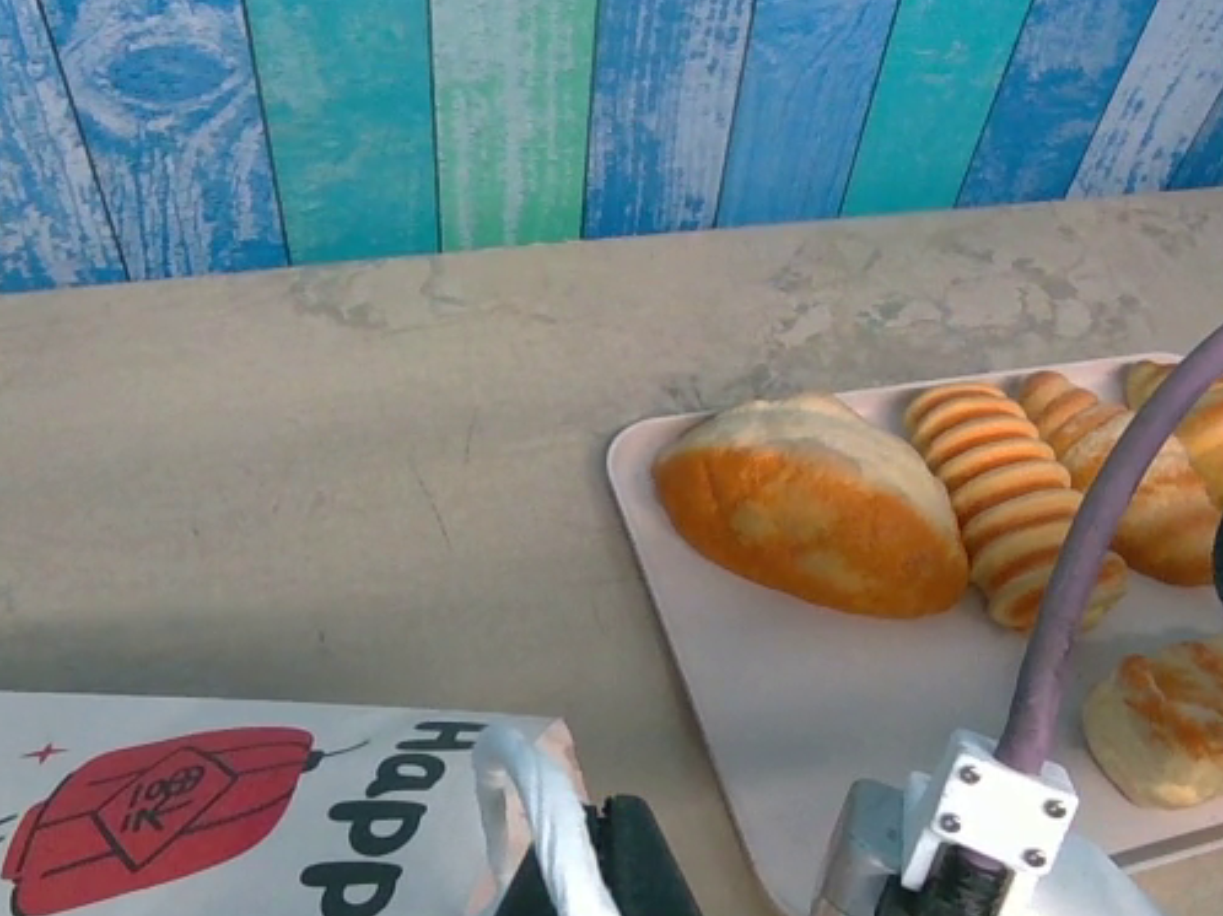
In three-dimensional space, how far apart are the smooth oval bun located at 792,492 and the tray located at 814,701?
The distance of the smooth oval bun located at 792,492 from the tray located at 814,701 is about 90 millimeters.
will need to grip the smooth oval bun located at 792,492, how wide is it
The real-world width of the smooth oval bun located at 792,492 is close to 92 millimeters.
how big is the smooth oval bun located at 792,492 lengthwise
Based on the photo, the length of the smooth oval bun located at 792,492 is estimated at 140 millimeters.
